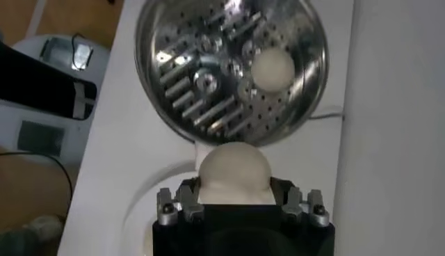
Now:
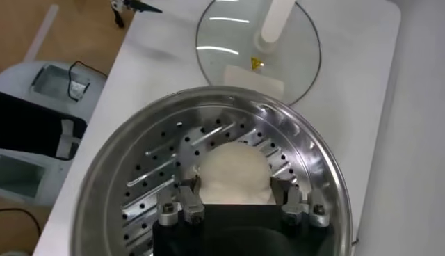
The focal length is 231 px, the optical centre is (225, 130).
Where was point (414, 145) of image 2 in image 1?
[381, 31]
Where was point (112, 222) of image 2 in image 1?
[154, 76]
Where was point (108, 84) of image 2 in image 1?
[124, 11]
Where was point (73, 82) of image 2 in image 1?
[76, 53]
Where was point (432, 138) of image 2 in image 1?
[392, 19]
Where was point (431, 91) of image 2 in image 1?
out of view
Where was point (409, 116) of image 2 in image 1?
[375, 12]
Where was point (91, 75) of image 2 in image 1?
[93, 43]
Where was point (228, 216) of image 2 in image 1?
on the gripper
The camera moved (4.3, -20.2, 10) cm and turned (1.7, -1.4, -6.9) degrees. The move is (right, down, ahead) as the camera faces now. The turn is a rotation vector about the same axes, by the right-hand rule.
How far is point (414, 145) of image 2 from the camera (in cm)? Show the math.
Same point in image 1: (381, 31)
Lens distortion: small
Without the rotation = (381, 31) rotated by (-1.7, 1.4, 6.9) degrees = (398, 57)
Parallax in y = 57 − 145 = -88 px
Pixels from centre = 57 − 130 = -73 px
Depth = (focal length × move down − pixels from centre × move ahead) ÷ parallax = (231 × (-20.2) − (-73) × 10) ÷ (-88) = (-4666.2 − (-730)) ÷ (-88) = -3936.2 ÷ (-88) = 44.7 cm
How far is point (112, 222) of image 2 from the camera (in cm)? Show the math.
Same point in image 1: (154, 76)
Lens distortion: small
Without the rotation = (154, 76) rotated by (-1.7, 1.4, 6.9) degrees = (167, 76)
Parallax in y = 76 − 222 = -146 px
Pixels from centre = 76 − 130 = -54 px
Depth = (focal length × move down − pixels from centre × move ahead) ÷ parallax = (231 × (-20.2) − (-54) × 10) ÷ (-146) = (-4666.2 − (-540)) ÷ (-146) = -4126.2 ÷ (-146) = 28.3 cm
